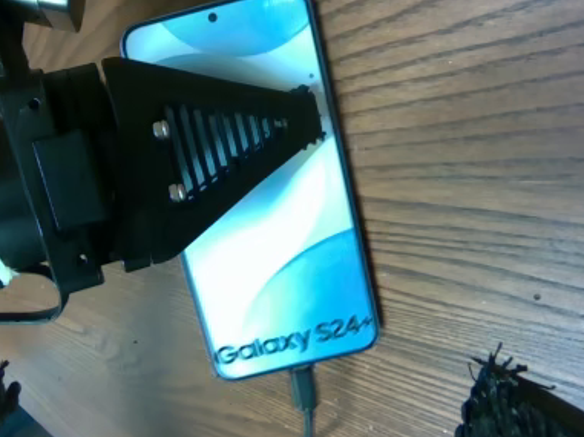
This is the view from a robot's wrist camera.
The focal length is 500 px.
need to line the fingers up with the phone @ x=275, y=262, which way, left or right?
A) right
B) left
A) right
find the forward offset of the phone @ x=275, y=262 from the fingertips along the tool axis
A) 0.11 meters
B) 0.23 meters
A) 0.11 meters
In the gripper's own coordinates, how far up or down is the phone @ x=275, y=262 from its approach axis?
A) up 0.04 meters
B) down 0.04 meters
B) down 0.04 meters
